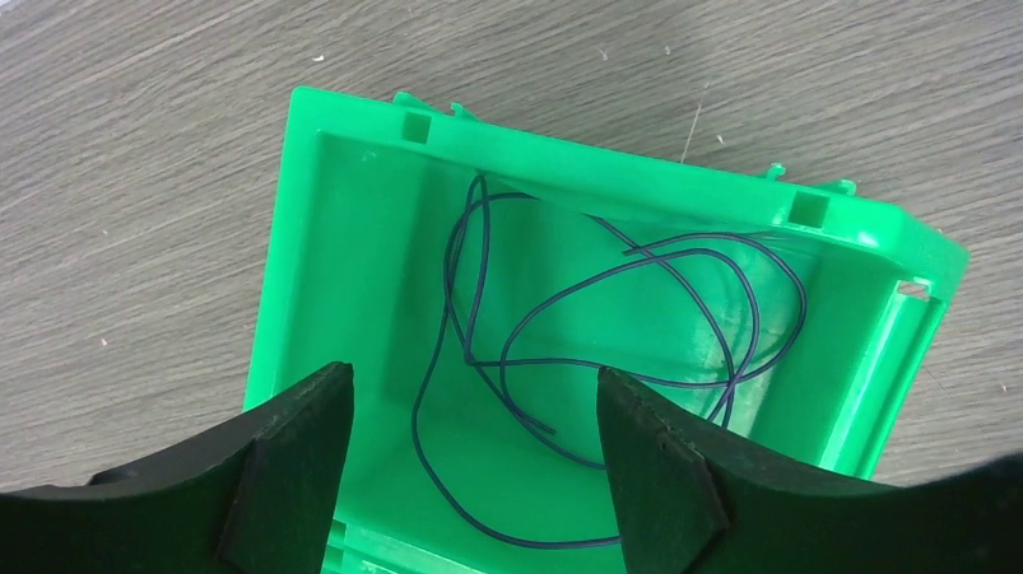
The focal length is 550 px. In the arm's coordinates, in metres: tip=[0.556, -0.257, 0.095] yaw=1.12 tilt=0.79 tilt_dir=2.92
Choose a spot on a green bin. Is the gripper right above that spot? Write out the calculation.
Green bin: at (878, 251)
Going straight down, the gripper lands at: (513, 337)
Offset right in the picture ≈ 0.089 m
Offset up in the picture ≈ 0.033 m
Picture right, in the arm's axes = (cos(yaw), sin(yaw)) = (cos(1.12), sin(1.12)) = (0.436, 0.900)
Picture up, in the arm's axes = (-sin(yaw), cos(yaw)) = (-0.900, 0.436)
Move = offset right × picture right + offset up × picture up = 0.089 × (0.436, 0.900) + 0.033 × (-0.900, 0.436) = (0.009, 0.094) m
Goal = tip + move = (0.556, -0.257) + (0.009, 0.094) = (0.565, -0.163) m
Distance to move = √(0.009² + 0.094²) = 0.094 m
Lined up (within 0.02 m)? 0.094 ≥ 0.02, so no
